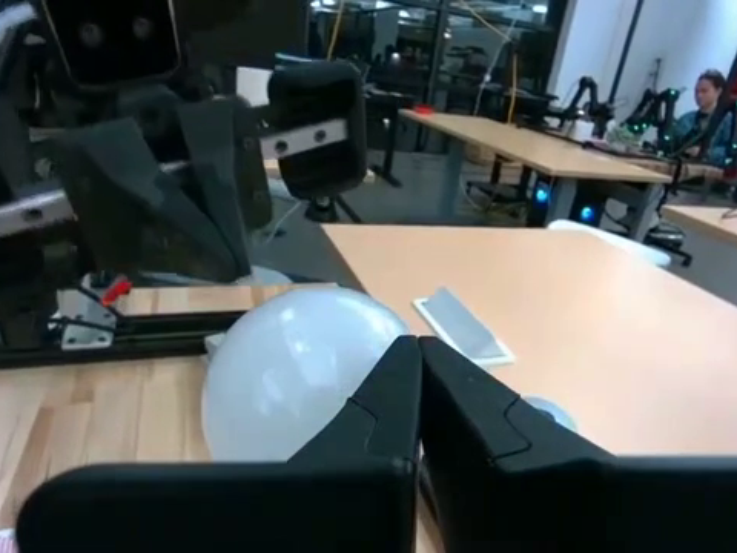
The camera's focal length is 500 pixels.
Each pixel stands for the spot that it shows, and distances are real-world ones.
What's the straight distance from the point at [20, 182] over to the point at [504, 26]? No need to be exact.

499 cm

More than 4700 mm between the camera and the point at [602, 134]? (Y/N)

N

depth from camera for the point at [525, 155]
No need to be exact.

250 cm

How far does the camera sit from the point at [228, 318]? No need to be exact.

66 cm

